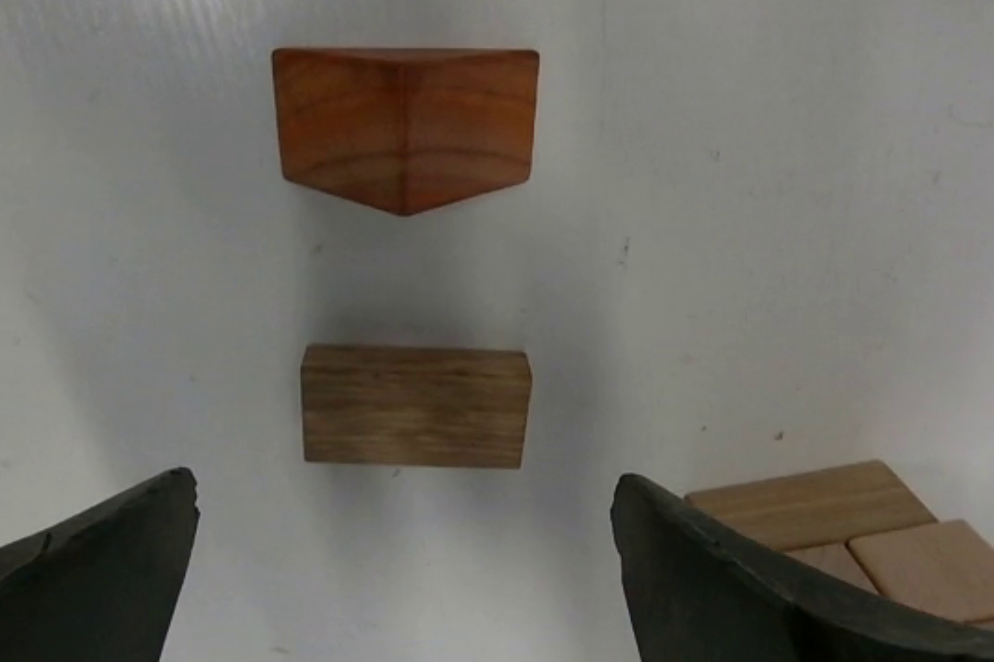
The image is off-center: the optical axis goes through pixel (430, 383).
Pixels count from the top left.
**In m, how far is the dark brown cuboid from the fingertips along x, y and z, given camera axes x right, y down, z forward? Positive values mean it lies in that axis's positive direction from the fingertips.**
[0.002, -0.012, 0.041]

